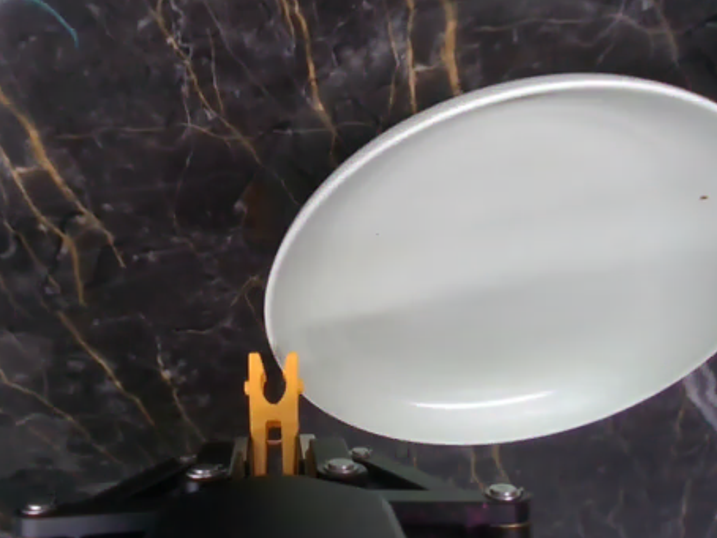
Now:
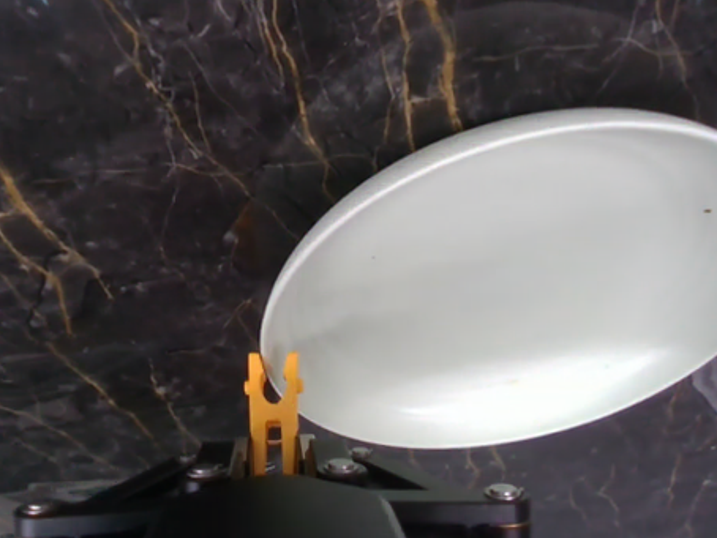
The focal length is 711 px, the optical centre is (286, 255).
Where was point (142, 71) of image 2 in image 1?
[164, 26]
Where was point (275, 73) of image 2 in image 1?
[287, 34]
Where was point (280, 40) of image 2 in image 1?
[292, 0]
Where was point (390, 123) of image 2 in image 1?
[395, 91]
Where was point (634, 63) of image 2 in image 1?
[626, 40]
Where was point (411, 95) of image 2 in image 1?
[415, 63]
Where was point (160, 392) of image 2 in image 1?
[166, 375]
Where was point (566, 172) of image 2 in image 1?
[564, 150]
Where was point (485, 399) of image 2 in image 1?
[488, 397]
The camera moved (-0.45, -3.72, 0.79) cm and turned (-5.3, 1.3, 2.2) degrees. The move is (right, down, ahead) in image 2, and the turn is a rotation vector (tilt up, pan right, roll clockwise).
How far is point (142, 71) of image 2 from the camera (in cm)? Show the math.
Match in image 1: (164, 26)
Lens distortion: small
Corrected for the turn = (164, 26) rotated by (5.3, -1.3, -2.2) degrees = (132, -45)
Disparity in y = -45 − 71 = -116 px
Pixels from centre = -45 − 255 = -300 px
Depth = (focal length × move down − pixels from centre × move ahead) ÷ disparity = (711 × (-3.72) − (-300) × 0.79) ÷ (-116) = (-2644.92 − (-237)) ÷ (-116) = -2407.92 ÷ (-116) = 20.8 cm
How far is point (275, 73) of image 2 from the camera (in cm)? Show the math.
Match in image 1: (287, 34)
Lens distortion: small
Corrected for the turn = (287, 34) rotated by (5.3, -1.3, -2.2) degrees = (261, -40)
Disparity in y = -40 − 73 = -113 px
Pixels from centre = -40 − 255 = -295 px
Depth = (focal length × move down − pixels from centre × move ahead) ÷ disparity = (711 × (-3.72) − (-295) × 0.79) ÷ (-113) = (-2644.92 − (-233.05)) ÷ (-113) = -2411.87 ÷ (-113) = 21.3 cm
